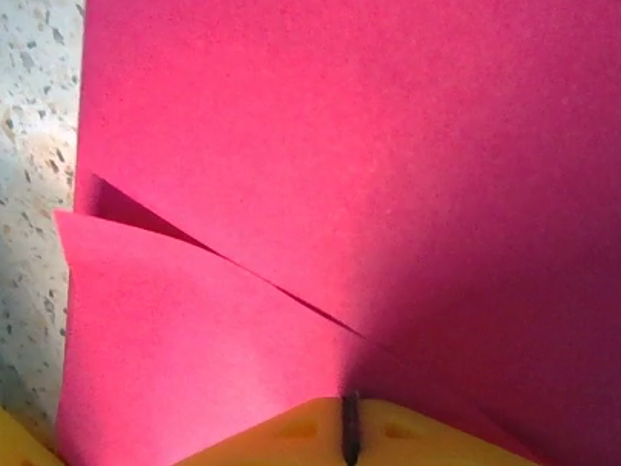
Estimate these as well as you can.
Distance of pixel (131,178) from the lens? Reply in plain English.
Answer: Approximately 10.4 centimeters.
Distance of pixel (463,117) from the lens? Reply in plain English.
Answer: Approximately 7.1 centimeters.
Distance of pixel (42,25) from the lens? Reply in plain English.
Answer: Approximately 10.3 centimeters.
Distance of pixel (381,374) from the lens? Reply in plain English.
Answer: Approximately 8.9 centimeters.
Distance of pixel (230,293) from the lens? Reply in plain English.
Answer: Approximately 9.9 centimeters.
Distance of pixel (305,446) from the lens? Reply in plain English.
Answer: Approximately 7.5 centimeters.
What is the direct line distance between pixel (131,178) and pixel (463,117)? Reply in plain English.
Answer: Approximately 5.9 centimeters.
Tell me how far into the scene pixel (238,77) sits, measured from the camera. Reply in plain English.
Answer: Its depth is about 8.6 centimeters.
